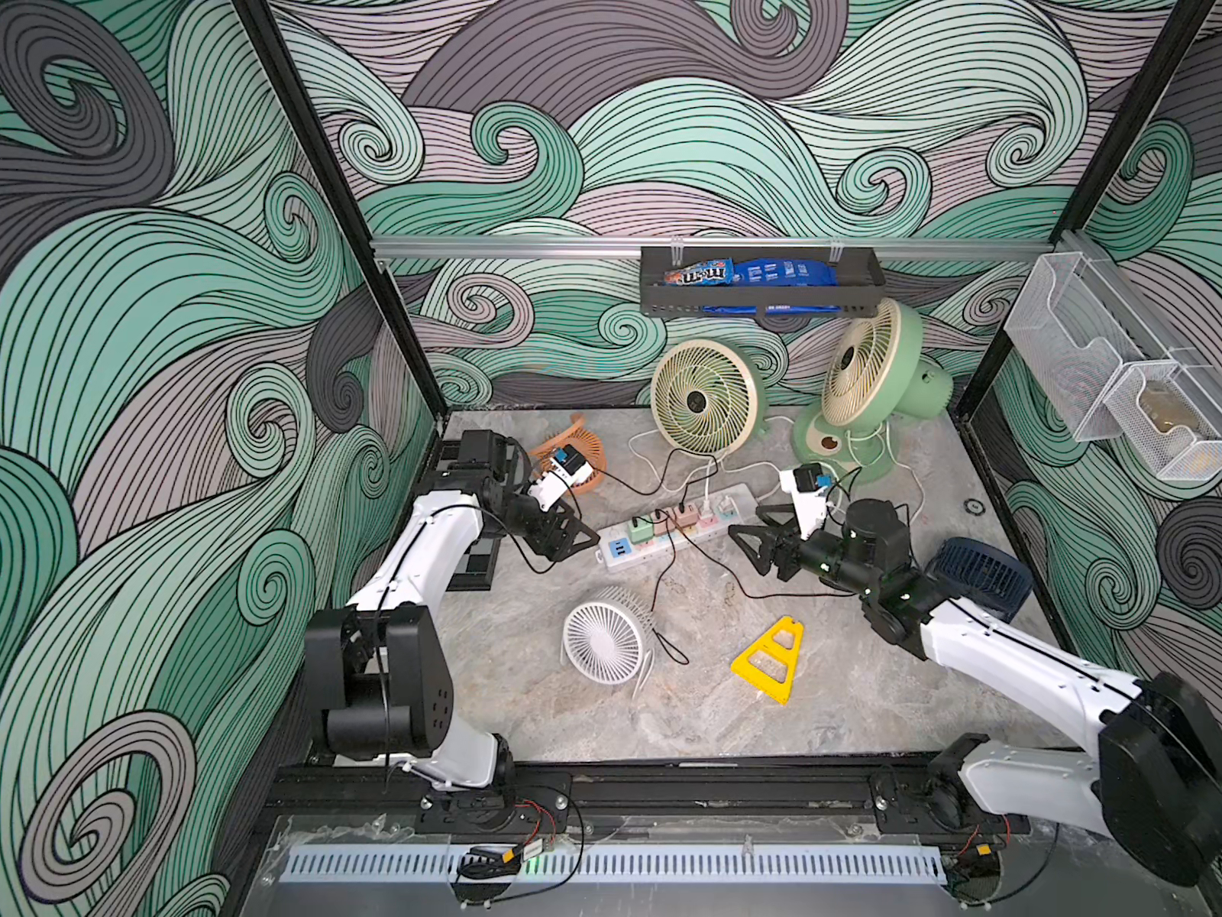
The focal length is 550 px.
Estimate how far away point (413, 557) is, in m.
0.515
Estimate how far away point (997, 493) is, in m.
1.146
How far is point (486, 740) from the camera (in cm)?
64.5
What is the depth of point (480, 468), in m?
0.699
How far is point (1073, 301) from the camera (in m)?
0.942
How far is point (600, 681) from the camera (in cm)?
81.7
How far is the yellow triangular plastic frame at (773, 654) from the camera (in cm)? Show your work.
Edges: (755, 690), (791, 618)
Actual span: about 12.7 cm
Apparent span = sqrt((791 - 755)^2 + (690 - 618)^2) = 80 px
Distance from the camera = focal length * actual span / apparent span = 550 * 12.7 / 80 = 87.3 cm
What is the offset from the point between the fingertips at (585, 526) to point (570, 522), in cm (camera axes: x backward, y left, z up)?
8.9, 0.5, 1.7
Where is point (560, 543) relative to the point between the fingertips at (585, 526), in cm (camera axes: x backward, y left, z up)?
9.5, 1.8, -1.1
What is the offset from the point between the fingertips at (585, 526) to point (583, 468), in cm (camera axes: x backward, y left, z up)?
7.6, -1.0, 9.2
